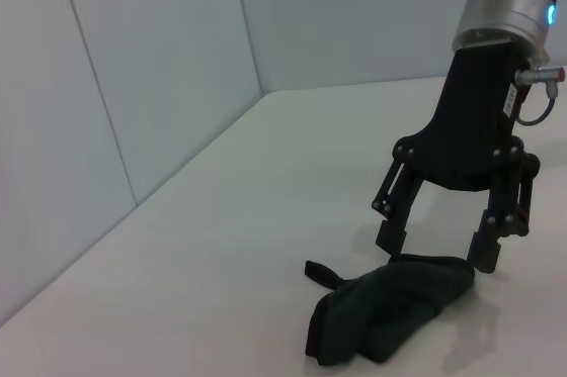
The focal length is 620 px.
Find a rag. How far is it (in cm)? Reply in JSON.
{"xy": [378, 308], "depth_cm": 42.0}
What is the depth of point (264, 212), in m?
0.649
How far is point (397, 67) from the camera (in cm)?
95.6
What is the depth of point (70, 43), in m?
0.638
